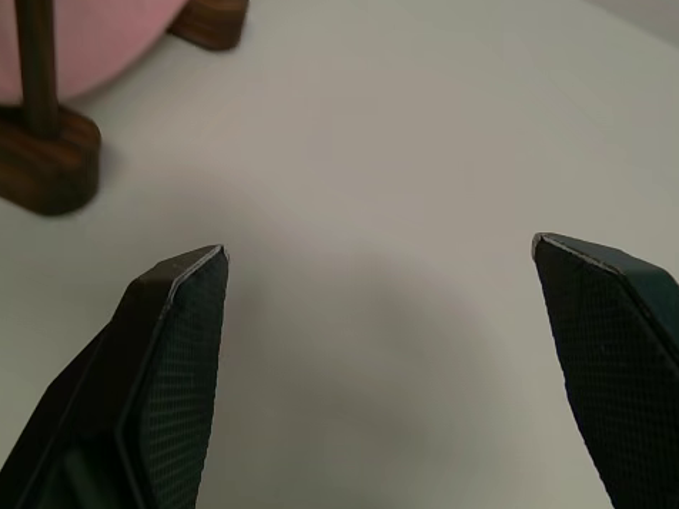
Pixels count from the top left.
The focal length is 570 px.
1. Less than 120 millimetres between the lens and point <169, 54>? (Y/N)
N
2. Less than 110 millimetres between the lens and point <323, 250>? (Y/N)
N
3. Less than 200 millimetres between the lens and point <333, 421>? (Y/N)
Y
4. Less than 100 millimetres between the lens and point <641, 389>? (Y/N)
Y
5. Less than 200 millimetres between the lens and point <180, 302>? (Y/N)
Y
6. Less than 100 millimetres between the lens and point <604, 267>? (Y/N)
Y
